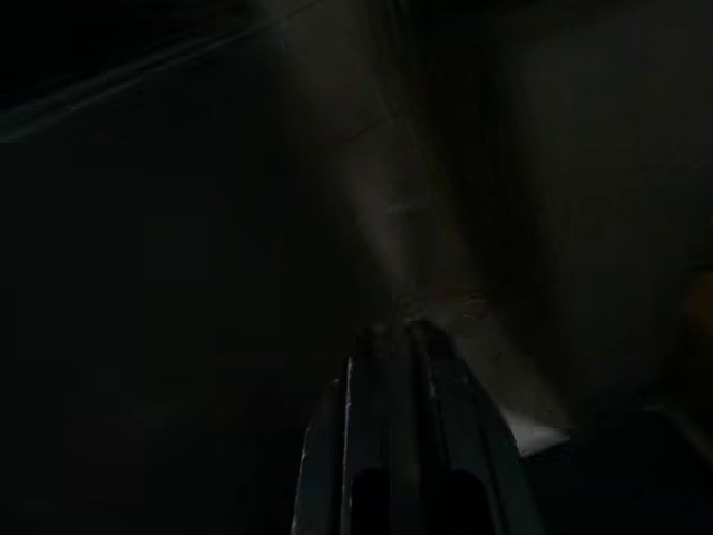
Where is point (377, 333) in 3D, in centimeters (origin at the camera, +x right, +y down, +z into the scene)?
(0.5, 1.9, 12.3)

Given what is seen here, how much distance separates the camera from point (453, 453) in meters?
0.07

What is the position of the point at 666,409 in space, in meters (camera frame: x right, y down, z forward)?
(0.578, 0.275, 0.844)

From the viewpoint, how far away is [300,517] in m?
0.07

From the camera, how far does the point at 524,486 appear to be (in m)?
0.07

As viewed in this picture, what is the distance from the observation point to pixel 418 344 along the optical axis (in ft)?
0.32

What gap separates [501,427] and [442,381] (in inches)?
0.56

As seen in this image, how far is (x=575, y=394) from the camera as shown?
83.7 centimetres

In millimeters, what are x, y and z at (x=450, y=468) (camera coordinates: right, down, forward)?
(14, 31, 69)

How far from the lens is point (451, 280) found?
776 mm

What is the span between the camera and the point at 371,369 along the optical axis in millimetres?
91

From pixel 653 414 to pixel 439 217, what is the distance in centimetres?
57.0

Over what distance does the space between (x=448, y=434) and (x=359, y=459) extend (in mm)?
15

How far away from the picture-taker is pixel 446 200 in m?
0.70

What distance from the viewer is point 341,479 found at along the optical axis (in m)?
0.07

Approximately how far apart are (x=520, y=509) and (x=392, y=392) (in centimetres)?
2.7
